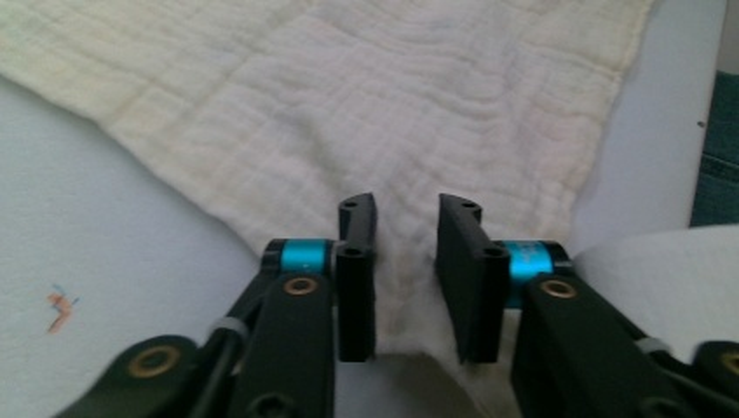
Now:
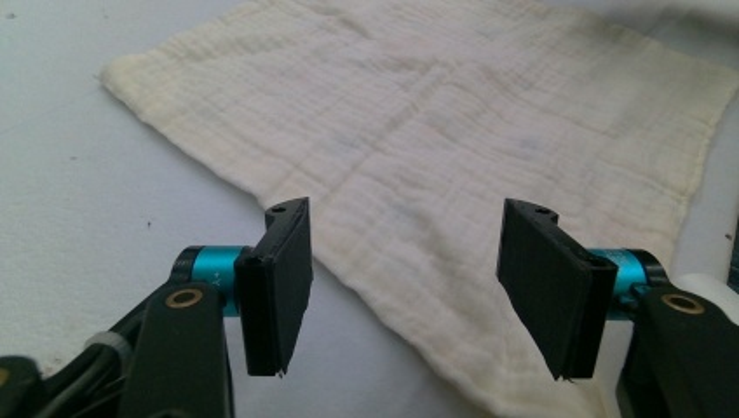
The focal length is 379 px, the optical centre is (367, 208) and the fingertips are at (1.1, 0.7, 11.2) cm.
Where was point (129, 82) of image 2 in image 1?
out of view
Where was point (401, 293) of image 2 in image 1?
[278, 215]
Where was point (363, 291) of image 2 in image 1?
[231, 219]
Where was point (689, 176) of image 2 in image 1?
[624, 48]
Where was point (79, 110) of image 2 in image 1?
out of view
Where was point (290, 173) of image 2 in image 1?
[143, 89]
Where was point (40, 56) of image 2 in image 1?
out of view
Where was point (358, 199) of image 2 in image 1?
[228, 111]
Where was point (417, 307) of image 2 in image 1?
[297, 230]
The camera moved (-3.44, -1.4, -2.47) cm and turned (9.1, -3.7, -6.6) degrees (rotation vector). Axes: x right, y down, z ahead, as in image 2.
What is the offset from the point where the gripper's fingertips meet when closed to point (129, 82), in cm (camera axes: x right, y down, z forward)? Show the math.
Same point in image 1: out of view, so can't triangulate
Depth by eye: about 21.4 cm
Right of the camera: about -13.6 cm
Down from the camera: about -7.2 cm
From the fingertips = (right, down, depth) - fingertips = (-13.6, -7.2, 21.4) - (1.1, 0.7, 11.2) = (-14.7, -7.9, 10.2) cm
Between the fingers? no
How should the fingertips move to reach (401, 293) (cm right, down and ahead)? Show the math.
Same point in image 1: (278, 215)
Lens distortion: small
Corrected for the turn = (278, 215) rotated by (-9.1, 3.7, 6.6) degrees = (299, 266)
Parallax in x = 299 - 401 = -102 px
Pixels from centre = 299 - 367 = -68 px
Depth = (focal length * move right - pixels from centre * move ahead) / parallax = (379 * (-3.44) - (-68) * (-2.47)) / (-102) = (-1303.76 - 167.96) / (-102) = -1471.72 / (-102) = 14.4 cm
Right of the camera = (x - centre x) * depth / focal length = (401 - 367) * 14.4 / 379 = 1.3 cm
Down from the camera = (y - centre y) * depth / focal length = (293 - 208) * 14.4 / 379 = 3.2 cm
From the fingertips = (right, down, depth) - fingertips = (1.3, 3.2, 14.4) - (1.1, 0.7, 11.2) = (0.2, 2.5, 3.2) cm
Between the fingers? no
